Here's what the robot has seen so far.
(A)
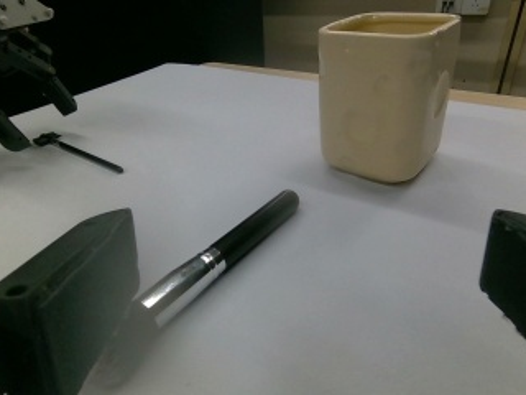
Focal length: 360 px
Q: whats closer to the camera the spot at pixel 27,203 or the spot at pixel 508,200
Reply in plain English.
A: Closer: the spot at pixel 508,200
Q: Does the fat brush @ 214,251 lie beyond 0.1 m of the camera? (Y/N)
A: Y.
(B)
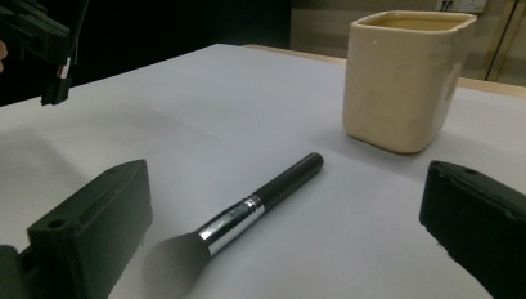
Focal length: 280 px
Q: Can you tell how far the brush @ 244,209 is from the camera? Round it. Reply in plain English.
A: 0.20 m from the camera.
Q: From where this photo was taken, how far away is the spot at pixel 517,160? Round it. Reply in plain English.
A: That's 0.24 m.
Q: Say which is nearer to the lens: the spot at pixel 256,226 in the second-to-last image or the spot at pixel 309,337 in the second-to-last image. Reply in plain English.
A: The spot at pixel 309,337 in the second-to-last image, by the look of it.
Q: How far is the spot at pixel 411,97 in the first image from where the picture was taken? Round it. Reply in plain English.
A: Somewhere near 0.22 m.
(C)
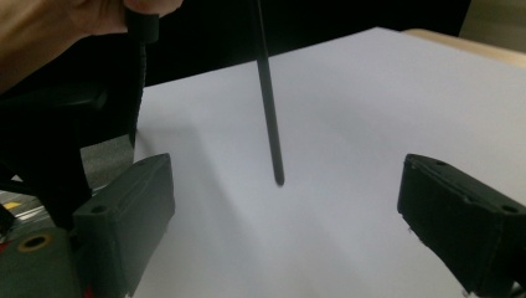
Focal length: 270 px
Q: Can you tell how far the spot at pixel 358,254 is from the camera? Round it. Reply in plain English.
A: Depth: 0.18 m.
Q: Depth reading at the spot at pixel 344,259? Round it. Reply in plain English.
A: It's 0.18 m away.
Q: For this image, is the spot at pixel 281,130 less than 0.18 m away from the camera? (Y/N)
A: N.
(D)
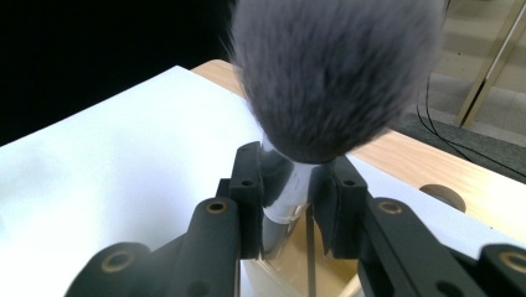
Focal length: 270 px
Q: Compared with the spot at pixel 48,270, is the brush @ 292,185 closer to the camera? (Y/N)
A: Y.
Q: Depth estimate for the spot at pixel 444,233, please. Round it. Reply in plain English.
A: About 0.26 m from the camera.
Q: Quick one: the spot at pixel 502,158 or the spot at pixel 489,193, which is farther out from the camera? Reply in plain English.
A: The farther one is the spot at pixel 502,158.
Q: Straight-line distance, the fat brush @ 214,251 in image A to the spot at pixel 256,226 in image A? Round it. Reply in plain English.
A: My estimate is 0.03 m.
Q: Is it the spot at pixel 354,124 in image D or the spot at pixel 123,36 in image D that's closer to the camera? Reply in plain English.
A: The spot at pixel 354,124 in image D is the nearer one.
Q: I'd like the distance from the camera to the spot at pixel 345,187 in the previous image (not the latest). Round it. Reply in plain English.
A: About 0.23 m.
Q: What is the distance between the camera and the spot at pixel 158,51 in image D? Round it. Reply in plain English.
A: 0.89 m from the camera.
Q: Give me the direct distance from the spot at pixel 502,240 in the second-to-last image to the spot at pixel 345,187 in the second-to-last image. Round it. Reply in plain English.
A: Looks like 0.17 m.
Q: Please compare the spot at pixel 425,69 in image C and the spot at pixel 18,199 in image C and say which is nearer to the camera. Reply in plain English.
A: The spot at pixel 425,69 in image C, by the look of it.
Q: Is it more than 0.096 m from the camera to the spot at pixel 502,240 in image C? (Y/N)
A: N.
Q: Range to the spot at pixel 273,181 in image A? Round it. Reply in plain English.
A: Around 0.29 m.
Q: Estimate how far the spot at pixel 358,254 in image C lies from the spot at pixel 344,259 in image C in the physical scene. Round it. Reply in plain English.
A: Approximately 0.01 m.
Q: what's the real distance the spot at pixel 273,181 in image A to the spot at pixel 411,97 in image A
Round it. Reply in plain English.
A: That's roughly 0.12 m.
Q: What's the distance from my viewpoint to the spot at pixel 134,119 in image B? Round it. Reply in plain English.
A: The camera is 0.37 m from the spot at pixel 134,119 in image B.
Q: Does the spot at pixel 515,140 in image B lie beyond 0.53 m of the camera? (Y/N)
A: N.
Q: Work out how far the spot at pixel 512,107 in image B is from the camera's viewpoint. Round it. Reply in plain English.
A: The camera is 0.31 m from the spot at pixel 512,107 in image B.
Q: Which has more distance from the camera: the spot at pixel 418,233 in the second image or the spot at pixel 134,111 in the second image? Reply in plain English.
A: My answer is the spot at pixel 134,111 in the second image.
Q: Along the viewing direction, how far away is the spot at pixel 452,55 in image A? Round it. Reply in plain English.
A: Roughly 0.24 m from the viewpoint.
